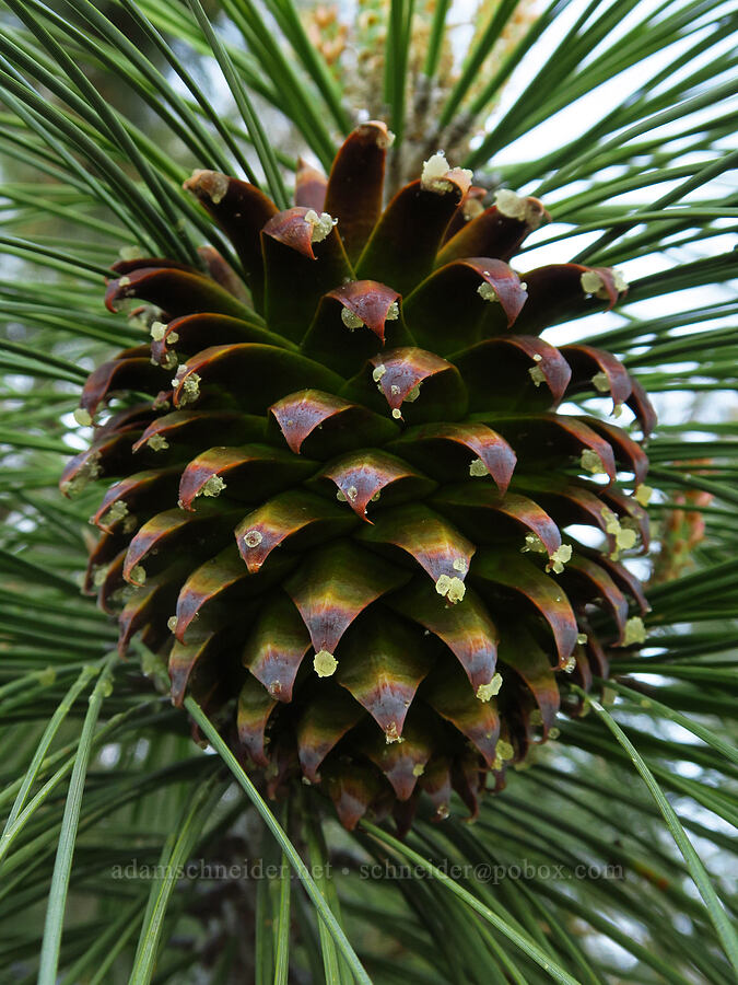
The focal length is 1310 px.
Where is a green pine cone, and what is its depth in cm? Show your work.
Pixel: (369, 484)
Endpoints: (308, 166), (407, 823)
Apparent span = sqrt((407 - 308)^2 + (823 - 166)^2) = 664 px
Real span: about 6.5 cm
Distance from the camera = focal length * real span / apparent span = 1310 * 6.5 / 664 = 12.8 cm
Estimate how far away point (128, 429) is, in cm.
13.6
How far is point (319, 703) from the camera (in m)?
0.128
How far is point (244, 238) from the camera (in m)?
0.131
